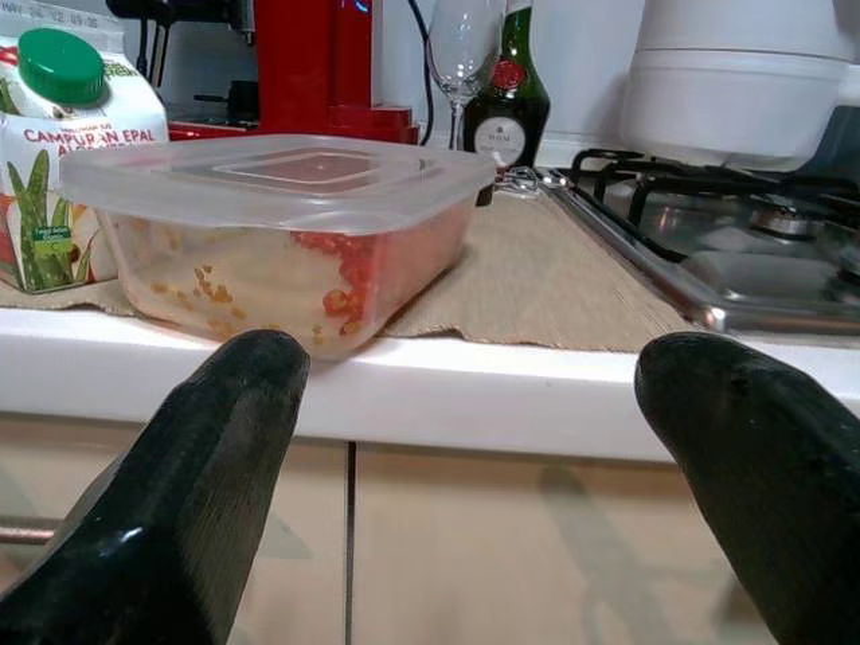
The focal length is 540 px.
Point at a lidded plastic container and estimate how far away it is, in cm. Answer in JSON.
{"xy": [284, 229], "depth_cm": 16.5}
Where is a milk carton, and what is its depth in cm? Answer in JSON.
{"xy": [61, 149], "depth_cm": 20.7}
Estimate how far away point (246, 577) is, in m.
0.076
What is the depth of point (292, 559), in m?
0.258
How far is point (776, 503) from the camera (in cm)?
6.9
